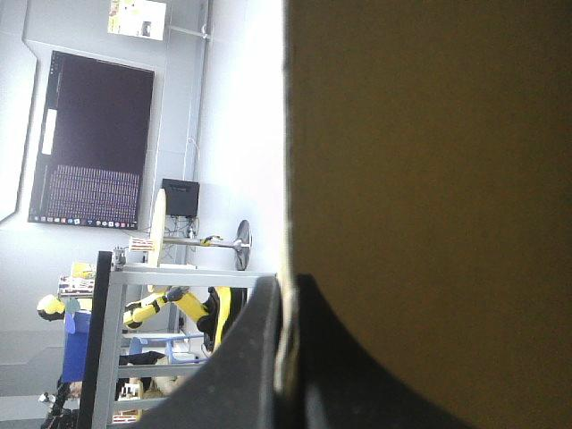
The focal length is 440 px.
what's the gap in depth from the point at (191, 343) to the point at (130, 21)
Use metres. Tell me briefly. 1.39 m farther.
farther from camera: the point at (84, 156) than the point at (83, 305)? yes
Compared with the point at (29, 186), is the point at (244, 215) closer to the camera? yes
